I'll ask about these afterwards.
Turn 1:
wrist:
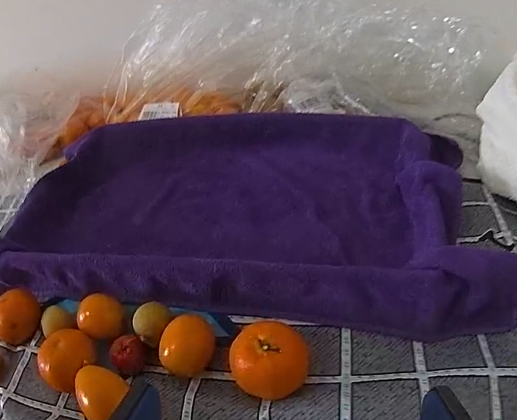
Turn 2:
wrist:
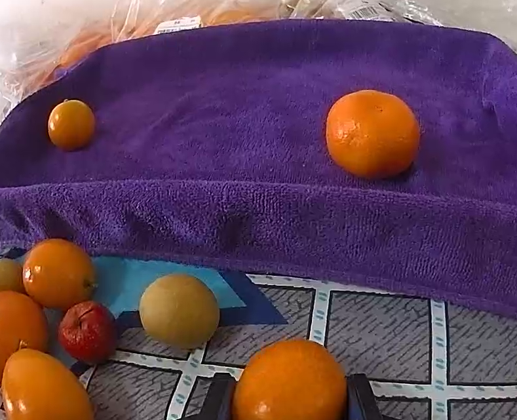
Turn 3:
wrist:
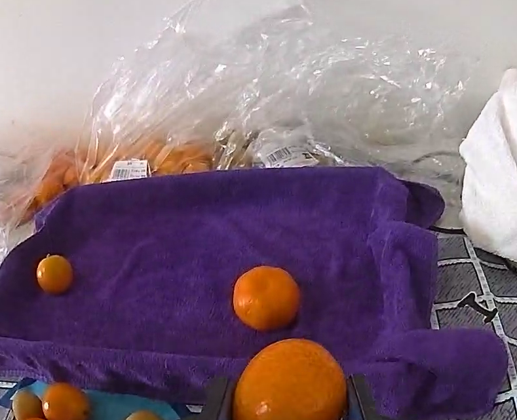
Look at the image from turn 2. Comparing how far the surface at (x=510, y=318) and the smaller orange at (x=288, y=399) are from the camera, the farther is the surface at (x=510, y=318).
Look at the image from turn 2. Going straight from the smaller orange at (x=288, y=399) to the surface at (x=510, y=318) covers 9.0 cm.
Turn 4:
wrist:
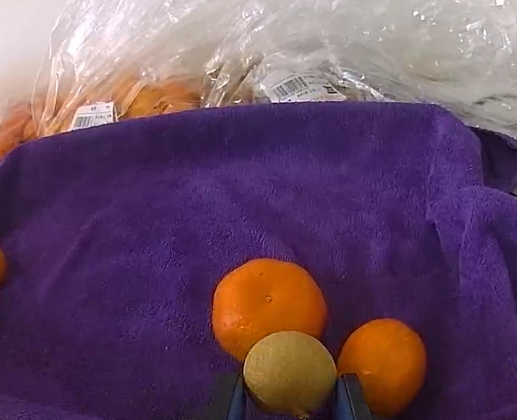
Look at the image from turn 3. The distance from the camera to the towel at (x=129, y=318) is 28.7 cm.
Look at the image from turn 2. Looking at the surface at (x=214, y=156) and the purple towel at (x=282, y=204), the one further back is the surface at (x=214, y=156).
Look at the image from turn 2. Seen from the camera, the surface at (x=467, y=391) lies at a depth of 10.7 cm.
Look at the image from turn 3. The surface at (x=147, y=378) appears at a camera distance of 21.9 cm.
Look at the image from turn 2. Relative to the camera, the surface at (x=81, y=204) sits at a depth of 16.4 cm.
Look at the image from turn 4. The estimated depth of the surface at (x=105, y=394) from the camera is 15.3 cm.
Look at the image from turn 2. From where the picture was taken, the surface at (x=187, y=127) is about 24.6 cm away.
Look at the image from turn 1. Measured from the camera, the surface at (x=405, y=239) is 27.9 cm away.
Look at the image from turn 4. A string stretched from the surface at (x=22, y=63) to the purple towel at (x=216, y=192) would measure 34.8 cm.
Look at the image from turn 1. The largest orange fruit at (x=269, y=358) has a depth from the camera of 18.9 cm.
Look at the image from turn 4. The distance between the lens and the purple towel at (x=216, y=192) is 24.3 cm.
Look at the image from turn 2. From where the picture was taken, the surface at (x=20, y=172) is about 24.0 cm away.
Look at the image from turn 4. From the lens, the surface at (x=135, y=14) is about 32.6 cm away.
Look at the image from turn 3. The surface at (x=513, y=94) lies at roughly 30.5 cm from the camera.
